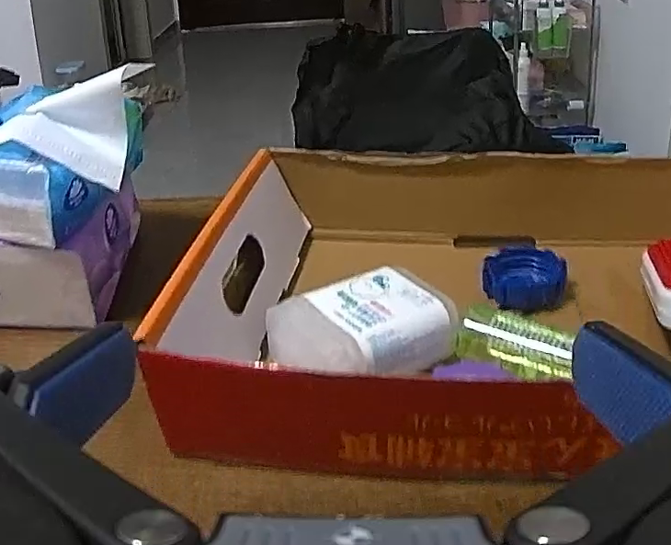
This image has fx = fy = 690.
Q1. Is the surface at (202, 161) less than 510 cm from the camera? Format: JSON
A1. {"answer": true}

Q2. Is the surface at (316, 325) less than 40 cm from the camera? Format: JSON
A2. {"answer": true}

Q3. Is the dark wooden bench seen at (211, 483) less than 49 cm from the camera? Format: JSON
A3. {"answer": true}

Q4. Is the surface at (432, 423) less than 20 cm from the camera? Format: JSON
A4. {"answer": false}

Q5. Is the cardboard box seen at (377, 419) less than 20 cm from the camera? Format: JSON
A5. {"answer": false}

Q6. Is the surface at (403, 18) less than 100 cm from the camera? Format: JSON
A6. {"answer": false}

